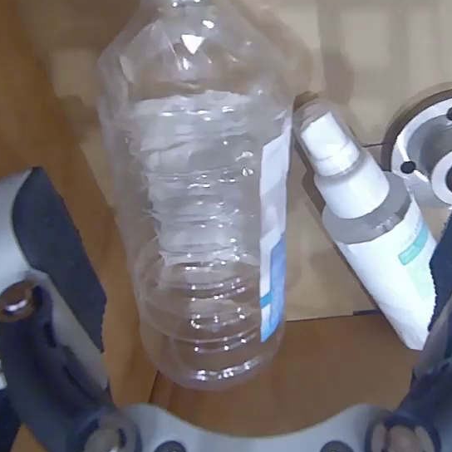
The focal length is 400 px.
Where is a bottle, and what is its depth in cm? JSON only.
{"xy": [370, 217], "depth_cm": 16.8}
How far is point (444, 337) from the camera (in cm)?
8.1
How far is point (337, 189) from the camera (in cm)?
16.6
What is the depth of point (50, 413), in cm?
6.6
